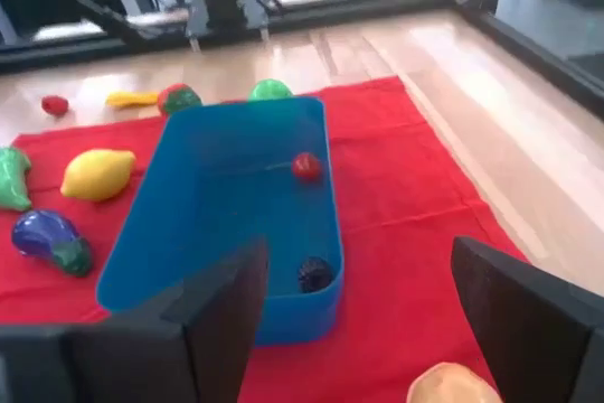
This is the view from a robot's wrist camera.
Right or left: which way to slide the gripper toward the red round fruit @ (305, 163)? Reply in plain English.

Left, no doubt.

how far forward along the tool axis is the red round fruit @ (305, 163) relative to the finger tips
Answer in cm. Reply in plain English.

The red round fruit @ (305, 163): 20.7 centimeters.

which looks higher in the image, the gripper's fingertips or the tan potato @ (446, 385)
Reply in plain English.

The gripper's fingertips are higher in the image.

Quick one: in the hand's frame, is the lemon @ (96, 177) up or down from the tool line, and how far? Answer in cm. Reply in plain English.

The TCP, moving up or down in the end effector's frame to center on the lemon @ (96, 177), needs to go 3.3 centimeters down.

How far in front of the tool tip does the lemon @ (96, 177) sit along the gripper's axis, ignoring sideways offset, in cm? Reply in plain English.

Looks like 19.8 centimeters.

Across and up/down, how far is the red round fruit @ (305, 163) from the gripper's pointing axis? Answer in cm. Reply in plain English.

Move the gripper 2.7 centimeters left and 2.4 centimeters down.

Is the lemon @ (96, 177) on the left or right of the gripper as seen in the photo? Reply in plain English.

Pretty sure it's left.

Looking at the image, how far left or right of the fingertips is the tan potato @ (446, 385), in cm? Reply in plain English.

Approximately 4.7 centimeters right.

